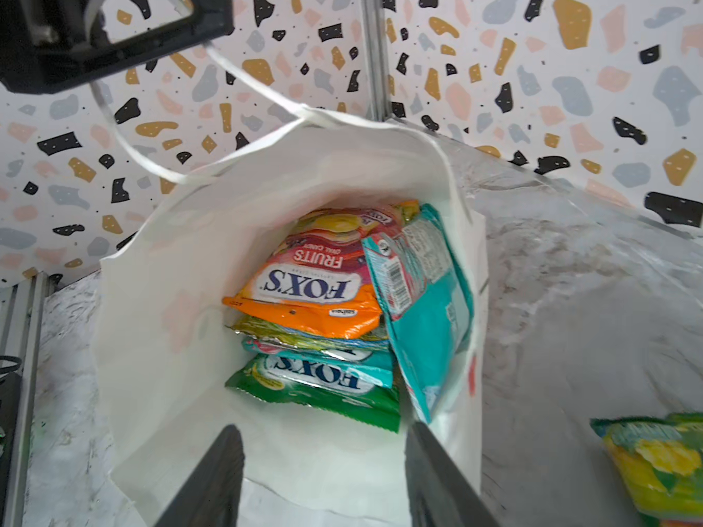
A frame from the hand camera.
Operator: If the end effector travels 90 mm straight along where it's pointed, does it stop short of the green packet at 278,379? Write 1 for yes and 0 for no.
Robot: 1
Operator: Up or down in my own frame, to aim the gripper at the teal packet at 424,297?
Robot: It's down in the gripper's frame.
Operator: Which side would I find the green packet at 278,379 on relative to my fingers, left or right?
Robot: Left, as far as I can tell.
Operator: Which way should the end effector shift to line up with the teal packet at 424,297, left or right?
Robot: Right!
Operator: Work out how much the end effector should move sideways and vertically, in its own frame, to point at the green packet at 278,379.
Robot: Go 3 cm left and 13 cm down.
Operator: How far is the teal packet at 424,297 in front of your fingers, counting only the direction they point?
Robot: Still 16 cm.
